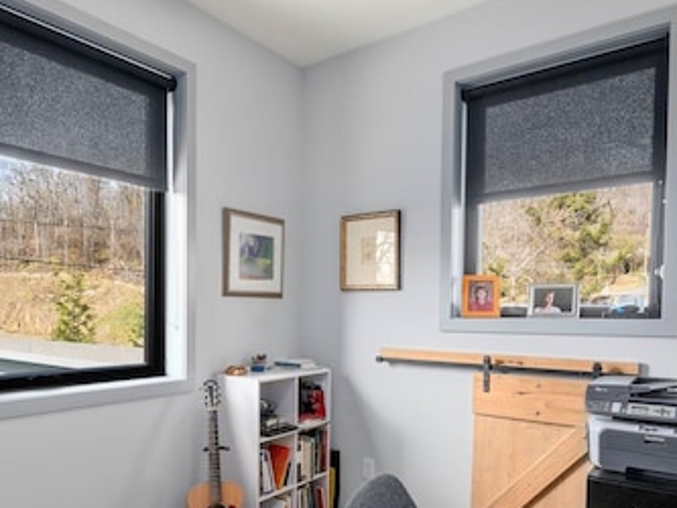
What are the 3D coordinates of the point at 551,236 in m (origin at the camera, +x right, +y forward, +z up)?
(1.03, 2.74, 0.07)

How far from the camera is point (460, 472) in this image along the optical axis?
2673mm

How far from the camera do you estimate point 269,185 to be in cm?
317

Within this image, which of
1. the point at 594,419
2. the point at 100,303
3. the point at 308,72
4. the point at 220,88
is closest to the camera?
the point at 594,419

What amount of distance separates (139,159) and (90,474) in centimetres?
148

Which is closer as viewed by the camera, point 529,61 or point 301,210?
point 529,61

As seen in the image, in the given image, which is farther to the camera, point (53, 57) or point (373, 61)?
point (373, 61)

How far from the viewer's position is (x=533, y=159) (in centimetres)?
282

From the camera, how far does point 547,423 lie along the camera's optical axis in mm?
2407

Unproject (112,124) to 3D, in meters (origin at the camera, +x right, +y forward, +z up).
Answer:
(-1.06, 2.46, 0.59)

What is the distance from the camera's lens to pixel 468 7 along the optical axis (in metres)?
2.89

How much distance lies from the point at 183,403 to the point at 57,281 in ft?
2.76

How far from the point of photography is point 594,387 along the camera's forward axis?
2.02m

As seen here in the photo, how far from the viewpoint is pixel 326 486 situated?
2.97 meters

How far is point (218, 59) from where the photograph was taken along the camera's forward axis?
290cm

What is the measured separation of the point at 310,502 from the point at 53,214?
2023 millimetres

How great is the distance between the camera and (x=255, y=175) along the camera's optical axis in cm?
307

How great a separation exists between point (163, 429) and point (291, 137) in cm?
190

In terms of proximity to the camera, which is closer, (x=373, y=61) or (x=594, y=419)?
(x=594, y=419)

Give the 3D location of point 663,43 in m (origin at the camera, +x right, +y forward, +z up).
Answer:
(1.39, 2.54, 0.89)

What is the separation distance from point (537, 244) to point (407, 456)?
130cm

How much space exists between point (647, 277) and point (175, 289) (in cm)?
220

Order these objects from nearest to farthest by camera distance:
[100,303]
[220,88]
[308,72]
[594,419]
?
[594,419], [100,303], [220,88], [308,72]
